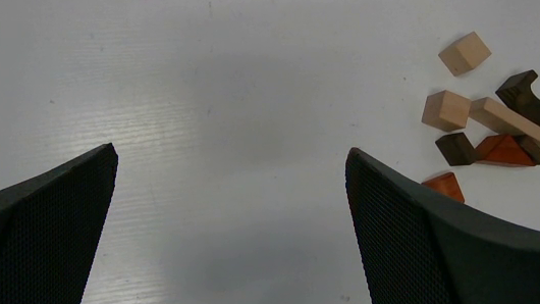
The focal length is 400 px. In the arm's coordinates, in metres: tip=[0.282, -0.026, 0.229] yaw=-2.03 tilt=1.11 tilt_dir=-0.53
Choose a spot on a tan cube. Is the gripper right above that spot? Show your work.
Tan cube: pixel (464, 56)
Where the gripper would land: (203, 178)
Error right in the image ≈ 0.253 m
Error up in the image ≈ 0.122 m
Image right, in the arm's axes = (cos(yaw), sin(yaw)) = (cos(-2.03), sin(-2.03)) = (-0.443, -0.896)
Image up, in the arm's axes = (-sin(yaw), cos(yaw)) = (0.896, -0.443)
Move = error right × image right + error up × image up = 0.253 × (-0.443, -0.896) + 0.122 × (0.896, -0.443) = (-0.003, -0.281) m
Target = tip + move = (0.282, -0.026) + (-0.003, -0.281) = (0.279, -0.307) m
Distance to move = √((-0.003)² + (-0.281)²) = 0.281 m
Lined up (within 0.02 m)? 0.281 ≥ 0.02, so no
